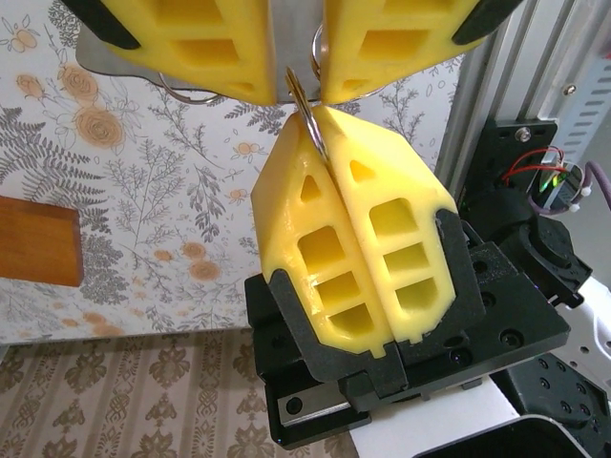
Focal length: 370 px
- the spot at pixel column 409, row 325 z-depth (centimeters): 10.4
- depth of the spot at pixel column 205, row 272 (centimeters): 48.6
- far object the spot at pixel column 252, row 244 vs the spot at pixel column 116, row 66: spot at pixel column 252, row 244
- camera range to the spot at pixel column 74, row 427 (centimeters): 56.9
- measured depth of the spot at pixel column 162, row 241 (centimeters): 43.9
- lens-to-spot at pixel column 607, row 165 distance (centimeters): 40.3
